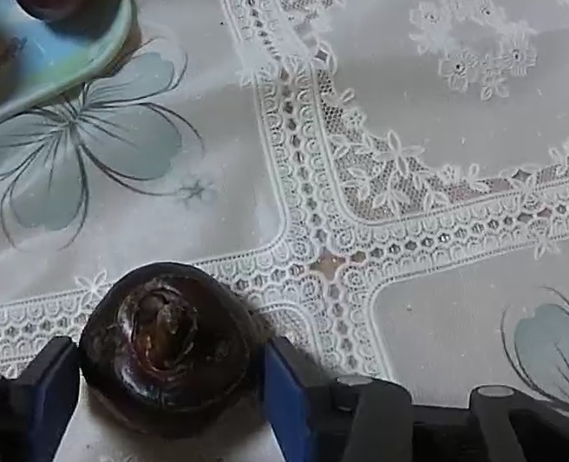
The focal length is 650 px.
**What's nearer the camera in this picture, the spot at pixel [65, 159] or the spot at pixel [206, 298]?**
the spot at pixel [206, 298]

**Where along the depth axis is the spot at pixel [442, 49], counting from the camera? Roughly is fine.**
20 cm

**Which is at less depth: the spot at pixel [500, 37] or the spot at pixel [341, 364]?**
the spot at pixel [341, 364]

**What's the camera's distance to the spot at pixel [439, 81]? Roughly is fine.**
20 cm

**What is the distance between the spot at pixel [473, 225] and the spot at pixel [442, 49], measured point to point? Roughly is fine.**
6 cm

**I'm wondering how far the spot at pixel [65, 159] is from the spot at pixel [439, 81]. Roughly is fine.**
12 cm

**What's the distance to the spot at pixel [473, 225] from the camera position? Roughly is fine.**
19 cm

